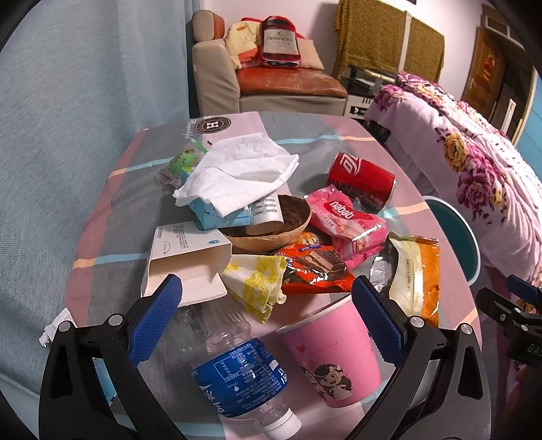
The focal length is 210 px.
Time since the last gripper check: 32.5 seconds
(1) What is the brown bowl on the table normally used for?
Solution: It is normally used for holding food.
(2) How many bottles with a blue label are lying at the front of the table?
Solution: One.
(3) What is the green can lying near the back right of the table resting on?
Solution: The can there is red, not green, and it's resting on the table.
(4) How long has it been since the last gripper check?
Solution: It has been 32.5 seconds since the last gripper check.
(5) What's the depth of the spot seen at (335, 355) in this frame? I need it in cm. Format: JSON
Solution: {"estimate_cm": 11.8}
